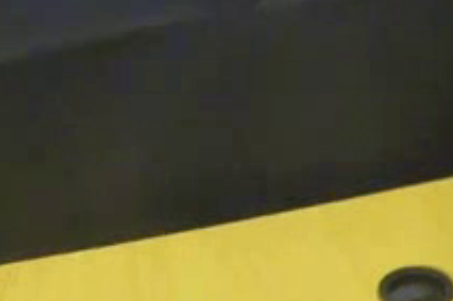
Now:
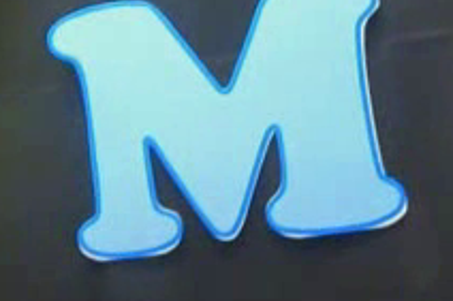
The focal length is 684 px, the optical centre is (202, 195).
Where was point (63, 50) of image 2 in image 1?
out of view
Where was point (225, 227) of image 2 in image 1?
out of view
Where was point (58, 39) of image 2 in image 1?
out of view
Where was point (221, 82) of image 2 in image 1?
out of view
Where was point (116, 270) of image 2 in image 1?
out of view
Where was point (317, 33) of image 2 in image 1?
out of view
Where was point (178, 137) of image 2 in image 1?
out of view
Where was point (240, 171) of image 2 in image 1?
out of view
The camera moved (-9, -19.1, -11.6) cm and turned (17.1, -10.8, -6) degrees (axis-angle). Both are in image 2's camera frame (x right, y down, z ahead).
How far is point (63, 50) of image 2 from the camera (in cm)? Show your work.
Match in image 1: out of view, so can't triangulate
Depth by eye ≈ 70.0 cm
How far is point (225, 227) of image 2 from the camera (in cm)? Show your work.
Match in image 1: out of view, so can't triangulate
Depth by eye ≈ 69.6 cm
